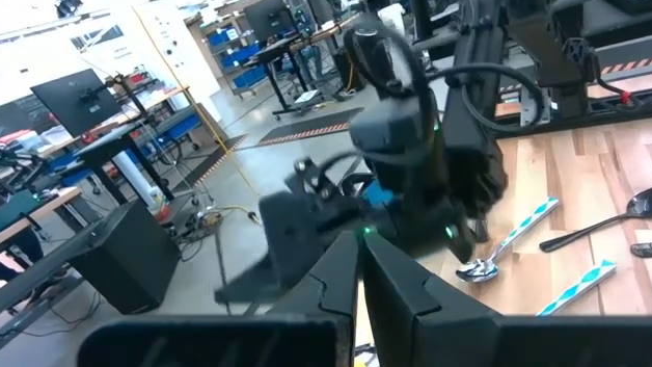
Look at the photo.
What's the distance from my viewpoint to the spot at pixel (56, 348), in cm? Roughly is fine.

roughly 223 cm

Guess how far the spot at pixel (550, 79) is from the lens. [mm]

roughly 578 mm

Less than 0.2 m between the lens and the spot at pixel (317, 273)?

yes

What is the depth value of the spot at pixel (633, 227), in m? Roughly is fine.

roughly 0.40 m

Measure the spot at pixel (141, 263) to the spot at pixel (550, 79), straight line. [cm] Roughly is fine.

roughly 239 cm

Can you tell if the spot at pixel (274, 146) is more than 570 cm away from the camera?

no

